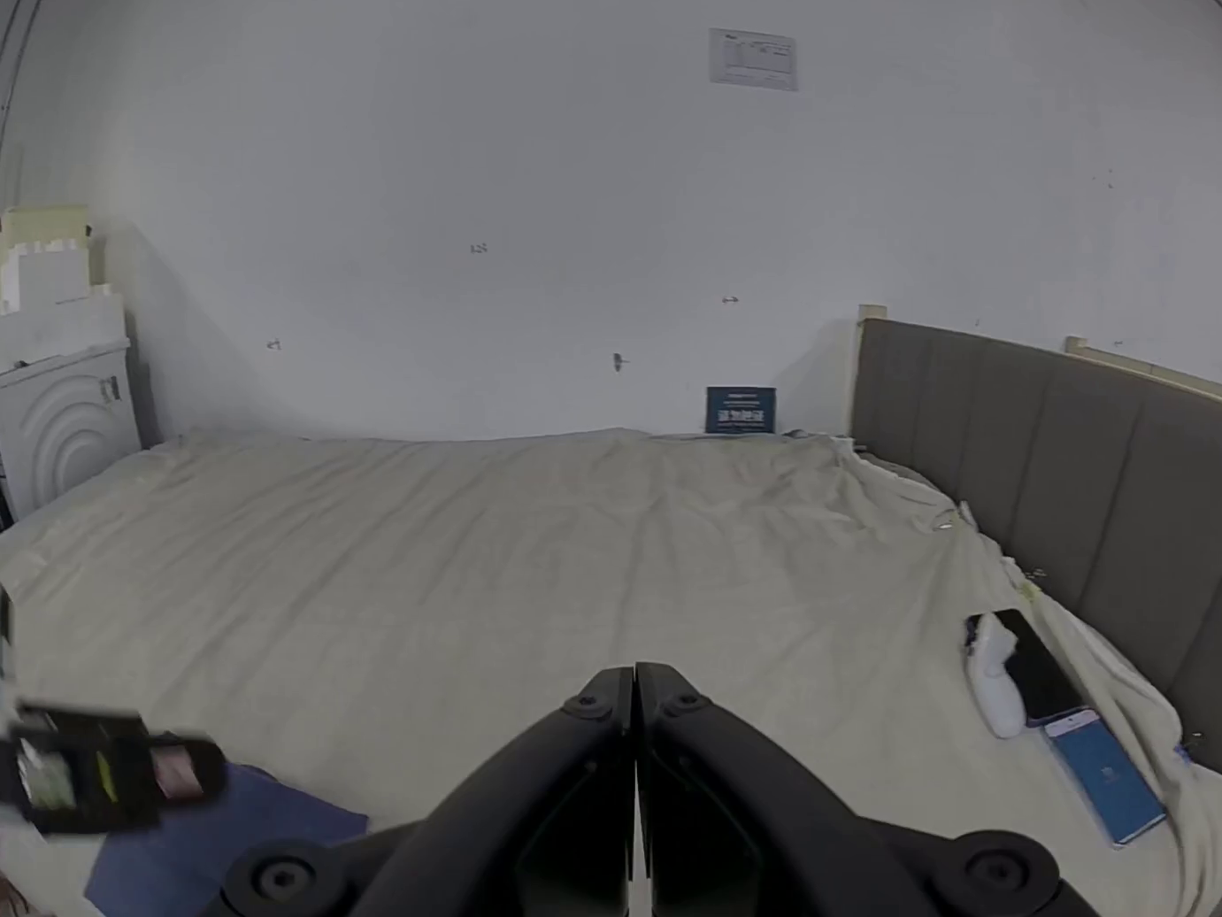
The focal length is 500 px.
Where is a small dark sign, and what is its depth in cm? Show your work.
Position in the image: (735, 406)
Edges: (706, 410), (774, 410)
Size in pixels = 774 - 706 = 68 px
Physical size ≈ 17.8 cm
Depth = focal length · physical size / size in pixels = 500 · 17.8 / 68 = 130.9 cm
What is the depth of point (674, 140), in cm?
104.8
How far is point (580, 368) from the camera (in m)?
1.214
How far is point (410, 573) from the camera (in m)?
0.591
